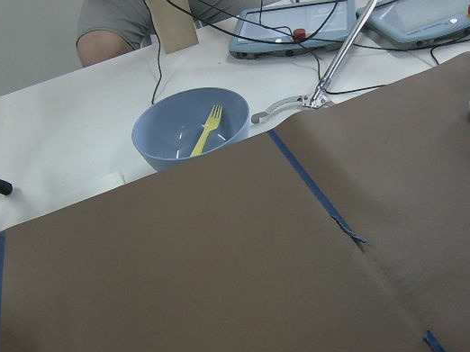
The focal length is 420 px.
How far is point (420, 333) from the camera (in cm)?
37.3
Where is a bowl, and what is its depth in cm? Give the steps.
Position in the image: (167, 130)
Edges: (134, 145), (247, 102)
Size in the image = √((247 - 134)² + (145 - 102)²) = 121 px
Actual size ≈ 19.5 cm
Depth = focal length × actual size / size in the image = 420 × 19.5 / 121 = 67.7 cm
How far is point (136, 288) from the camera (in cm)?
46.3
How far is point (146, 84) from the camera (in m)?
0.99
